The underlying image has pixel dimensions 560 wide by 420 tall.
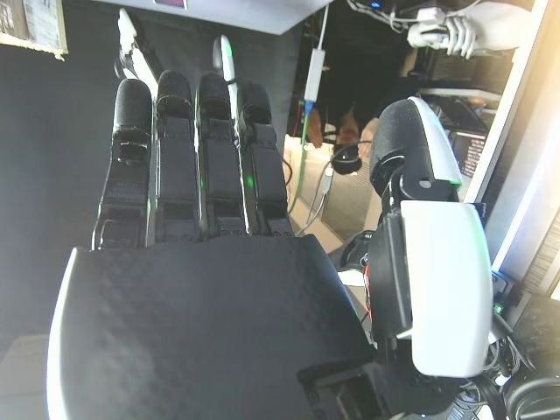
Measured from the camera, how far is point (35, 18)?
0.663 ft

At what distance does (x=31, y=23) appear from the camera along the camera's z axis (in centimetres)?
20.0

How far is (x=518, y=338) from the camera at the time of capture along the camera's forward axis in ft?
1.06

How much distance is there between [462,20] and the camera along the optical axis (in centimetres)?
80.0
